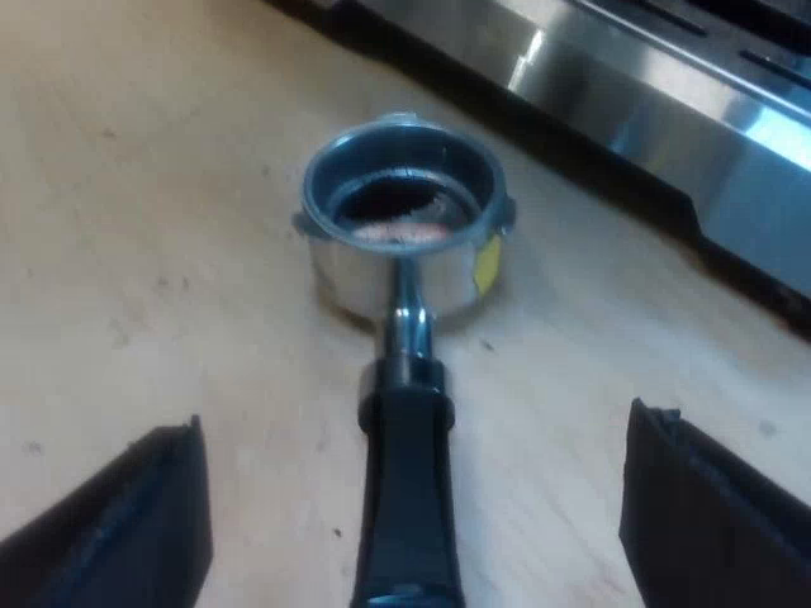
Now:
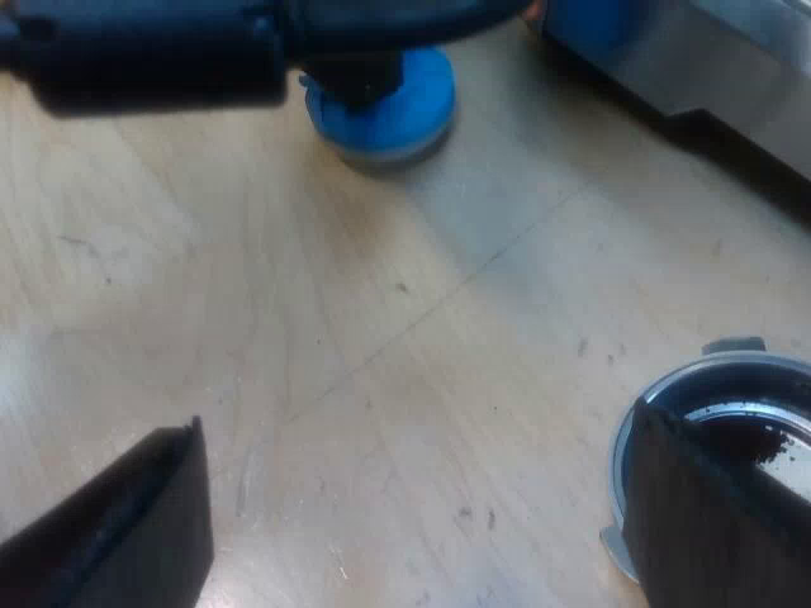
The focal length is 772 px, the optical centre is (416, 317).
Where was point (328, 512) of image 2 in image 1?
[35, 291]
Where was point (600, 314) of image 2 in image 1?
[279, 150]
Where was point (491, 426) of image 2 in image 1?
[187, 224]
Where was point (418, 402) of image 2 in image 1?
[123, 211]
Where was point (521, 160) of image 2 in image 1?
[218, 51]
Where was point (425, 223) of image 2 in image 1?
[133, 92]
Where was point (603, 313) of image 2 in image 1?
[282, 149]
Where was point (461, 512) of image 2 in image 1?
[159, 282]
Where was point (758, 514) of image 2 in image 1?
on the gripper
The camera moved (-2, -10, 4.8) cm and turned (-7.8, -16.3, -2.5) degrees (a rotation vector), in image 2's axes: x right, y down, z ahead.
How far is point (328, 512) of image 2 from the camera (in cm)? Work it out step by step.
Match in image 1: (35, 291)
Lens distortion: small
With the camera's turn undone = (35, 291) rotated by (7.8, 16.3, 2.5) degrees = (281, 180)
Shift in y = 180 − 512 = -332 px
Pixels from centre = 180 − 317 = -137 px
Depth = (focal length × move down − pixels from centre × move ahead) ÷ shift = (772 × (-10) − (-137) × 4.8) ÷ (-332) = (-7720 − (-657.6)) ÷ (-332) = -7062.4 ÷ (-332) = 21.3 cm
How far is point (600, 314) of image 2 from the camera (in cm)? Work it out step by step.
Match in image 1: (279, 150)
Lens distortion: small
With the camera's turn undone = (279, 150) rotated by (7.8, 16.3, 2.5) degrees = (510, 36)
Shift in y = 36 − 314 = -278 px
Pixels from centre = 36 − 317 = -281 px
Depth = (focal length × move down − pixels from centre × move ahead) ÷ shift = (772 × (-10) − (-281) × 4.8) ÷ (-278) = (-7720 − (-1348.8)) ÷ (-278) = -6371.2 ÷ (-278) = 22.9 cm
